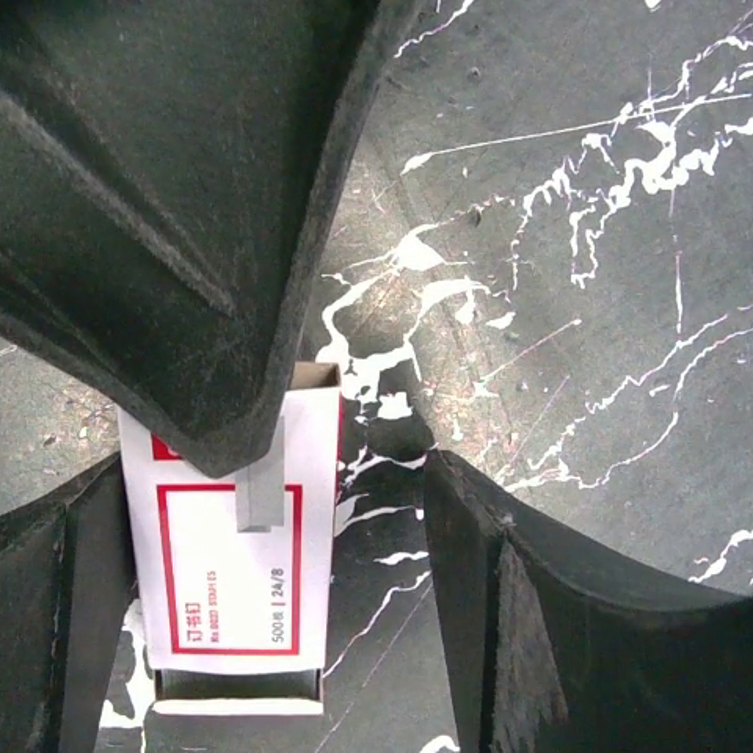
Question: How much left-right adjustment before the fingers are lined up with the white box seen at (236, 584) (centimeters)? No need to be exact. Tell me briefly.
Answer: 1 cm left, approximately.

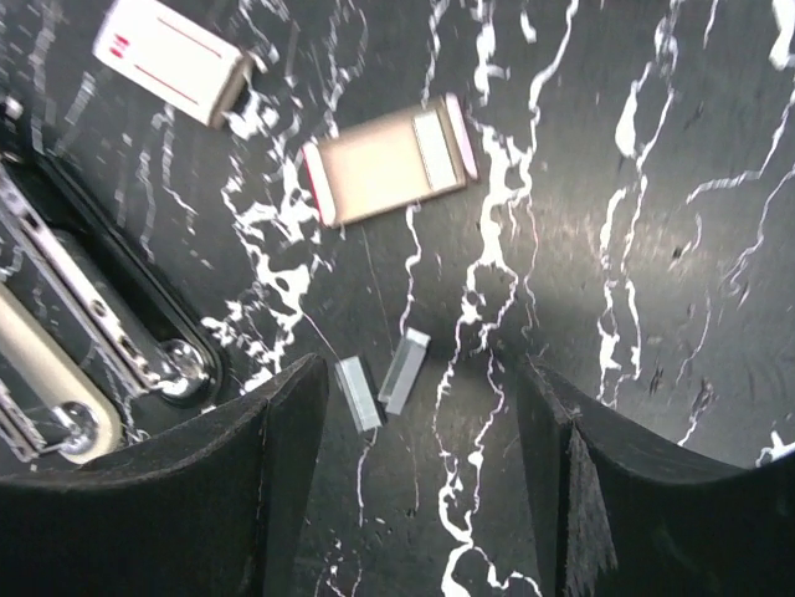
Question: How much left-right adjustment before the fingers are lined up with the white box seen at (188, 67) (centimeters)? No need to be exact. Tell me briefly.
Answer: 11 cm left, approximately.

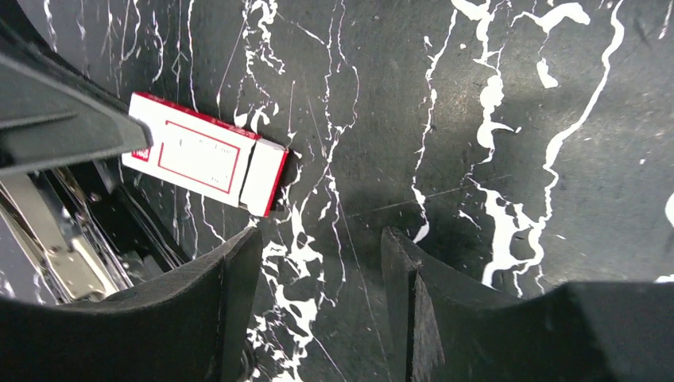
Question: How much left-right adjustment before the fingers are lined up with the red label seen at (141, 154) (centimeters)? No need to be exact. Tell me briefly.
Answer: 10 cm left, approximately.

